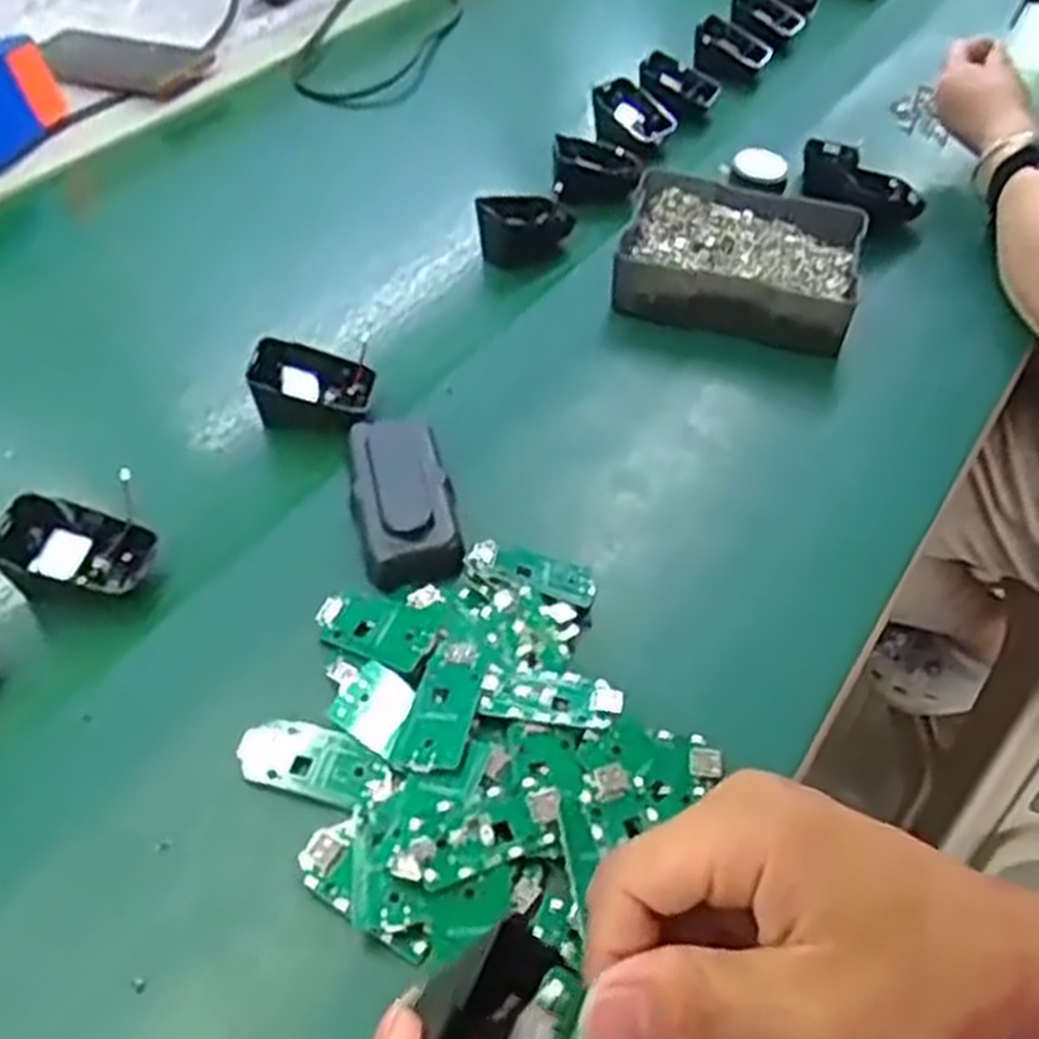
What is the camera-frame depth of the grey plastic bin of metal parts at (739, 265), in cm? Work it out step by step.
Opposite edges: (618, 243), (857, 289)
Physical span parallel to the image plane ≈ 16.9 cm
Span in pixels = √((857 − 618)² + (289 − 243)²) = 243 px
Focal length ≈ 990 px
Distance from the camera = focal length × physical span ÷ span in pixels = 990 × 16.9 ÷ 243 = 68.9 cm
